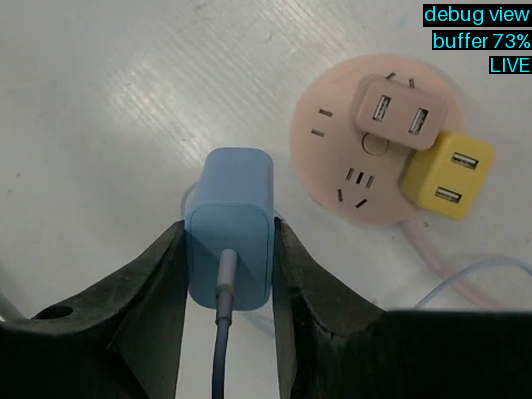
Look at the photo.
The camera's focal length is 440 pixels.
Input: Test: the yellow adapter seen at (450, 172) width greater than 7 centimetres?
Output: nope
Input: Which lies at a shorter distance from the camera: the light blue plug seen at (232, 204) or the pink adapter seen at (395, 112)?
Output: the light blue plug
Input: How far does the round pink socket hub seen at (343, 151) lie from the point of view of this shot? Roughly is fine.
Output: about 26 centimetres
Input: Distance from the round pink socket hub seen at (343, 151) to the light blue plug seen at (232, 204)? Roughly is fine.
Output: about 15 centimetres
